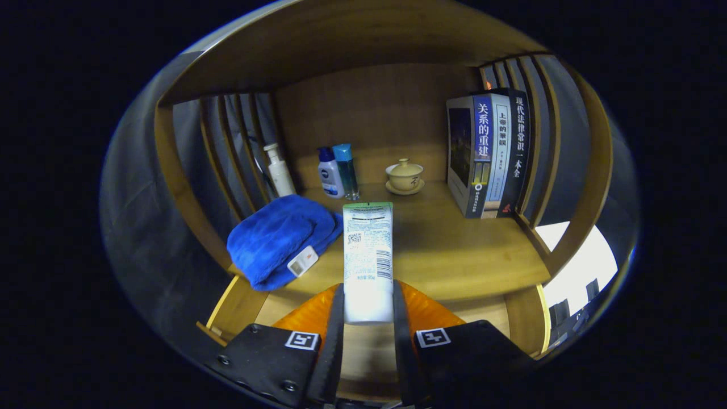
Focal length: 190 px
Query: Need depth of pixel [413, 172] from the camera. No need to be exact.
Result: Looks like 39 cm.
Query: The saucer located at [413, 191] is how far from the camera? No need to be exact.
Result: 42 cm.
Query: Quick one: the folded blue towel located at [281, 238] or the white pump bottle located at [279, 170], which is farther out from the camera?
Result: I think the white pump bottle.
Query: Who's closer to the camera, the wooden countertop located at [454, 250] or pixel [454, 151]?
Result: The wooden countertop located at [454, 250] is closer to the camera.
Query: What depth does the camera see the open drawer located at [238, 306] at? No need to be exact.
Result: Its depth is about 25 cm.
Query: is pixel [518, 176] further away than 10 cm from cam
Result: yep
